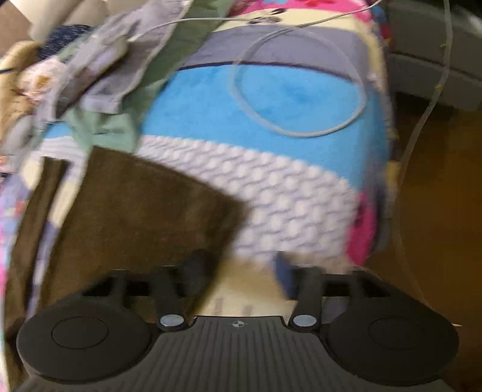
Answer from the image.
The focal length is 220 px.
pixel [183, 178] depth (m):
0.200
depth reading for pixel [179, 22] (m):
0.262
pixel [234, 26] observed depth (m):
0.296
